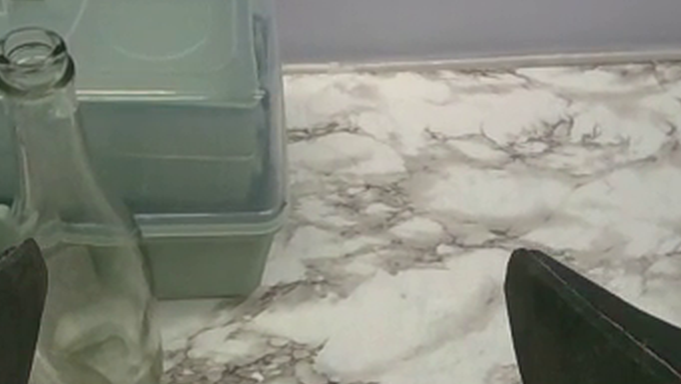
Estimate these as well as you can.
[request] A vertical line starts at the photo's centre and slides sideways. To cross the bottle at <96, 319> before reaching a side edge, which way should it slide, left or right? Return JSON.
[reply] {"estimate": "left"}
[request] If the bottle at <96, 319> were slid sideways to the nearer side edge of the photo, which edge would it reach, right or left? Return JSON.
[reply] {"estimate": "left"}
